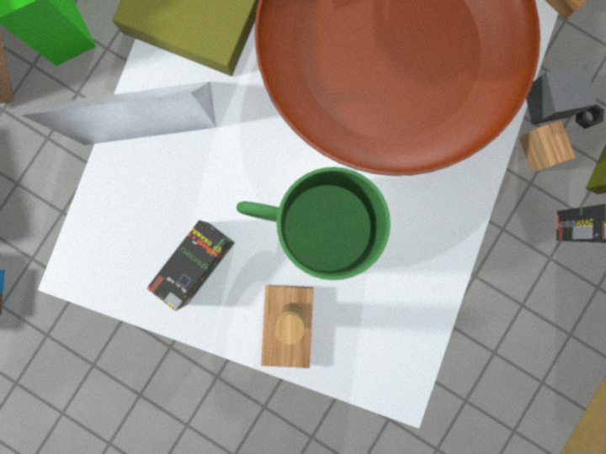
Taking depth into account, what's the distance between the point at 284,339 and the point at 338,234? approx. 12 cm
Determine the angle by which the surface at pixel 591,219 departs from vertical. approx. 0 deg
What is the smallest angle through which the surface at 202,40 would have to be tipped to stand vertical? approx. 90 deg
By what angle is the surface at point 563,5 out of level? approx. 90 deg
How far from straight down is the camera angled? approx. 3 deg
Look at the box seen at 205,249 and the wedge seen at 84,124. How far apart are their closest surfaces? approx. 9 cm
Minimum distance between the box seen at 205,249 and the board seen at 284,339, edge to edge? approx. 5 cm
